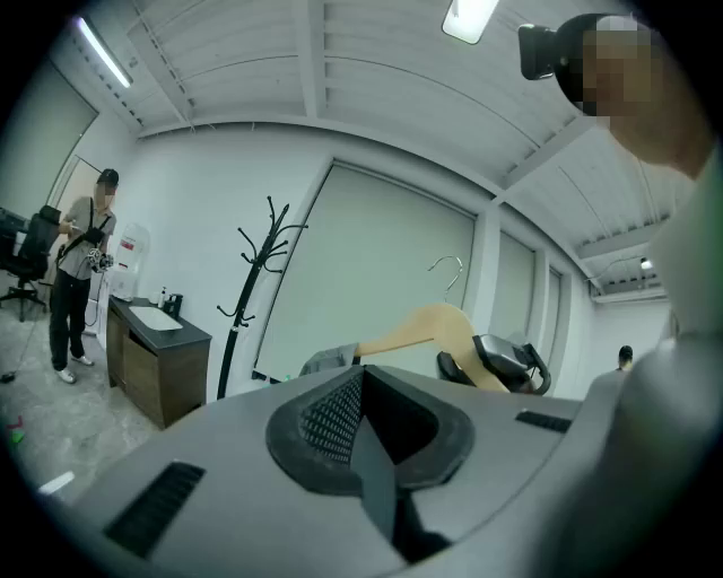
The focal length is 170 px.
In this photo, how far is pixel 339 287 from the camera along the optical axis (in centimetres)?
130.0

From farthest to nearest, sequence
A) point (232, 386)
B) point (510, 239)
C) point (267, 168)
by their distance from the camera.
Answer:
1. point (510, 239)
2. point (267, 168)
3. point (232, 386)

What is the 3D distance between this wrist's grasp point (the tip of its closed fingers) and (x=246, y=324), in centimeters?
96.1

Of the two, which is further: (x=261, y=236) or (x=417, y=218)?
(x=417, y=218)

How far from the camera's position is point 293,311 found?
4.084 ft

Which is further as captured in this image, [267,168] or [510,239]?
[510,239]

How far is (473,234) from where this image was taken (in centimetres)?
149.9

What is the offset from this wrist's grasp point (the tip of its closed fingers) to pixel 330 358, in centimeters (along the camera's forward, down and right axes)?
(12.5, 5.1, -5.5)

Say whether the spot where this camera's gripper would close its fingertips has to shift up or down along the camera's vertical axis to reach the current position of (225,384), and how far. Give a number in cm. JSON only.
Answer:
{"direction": "down", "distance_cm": 52.3}

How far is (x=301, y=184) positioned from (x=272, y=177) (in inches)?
10.79

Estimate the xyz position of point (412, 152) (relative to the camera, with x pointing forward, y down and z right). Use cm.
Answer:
(123.2, -117.3, 44.0)

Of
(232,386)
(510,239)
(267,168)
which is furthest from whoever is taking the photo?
(510,239)

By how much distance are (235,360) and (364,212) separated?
1536mm

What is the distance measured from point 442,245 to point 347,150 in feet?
3.97

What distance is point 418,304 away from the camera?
1356 millimetres

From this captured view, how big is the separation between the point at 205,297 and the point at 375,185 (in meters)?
1.72

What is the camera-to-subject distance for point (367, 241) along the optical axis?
1.36 metres

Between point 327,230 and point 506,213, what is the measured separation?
1.85 metres

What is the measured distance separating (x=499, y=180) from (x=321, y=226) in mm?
1724

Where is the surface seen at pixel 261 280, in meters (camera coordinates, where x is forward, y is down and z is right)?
(1.062, -0.044, -0.687)

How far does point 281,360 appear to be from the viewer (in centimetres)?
119.9

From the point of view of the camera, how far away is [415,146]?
45.43 inches

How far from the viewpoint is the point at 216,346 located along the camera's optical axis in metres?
1.01

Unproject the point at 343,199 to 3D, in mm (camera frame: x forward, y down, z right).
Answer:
(1384, -766, -161)

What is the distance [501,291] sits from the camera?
1.43 m

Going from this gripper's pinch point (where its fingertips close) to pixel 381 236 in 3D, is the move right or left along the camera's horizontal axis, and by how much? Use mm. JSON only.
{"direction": "right", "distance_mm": 148}
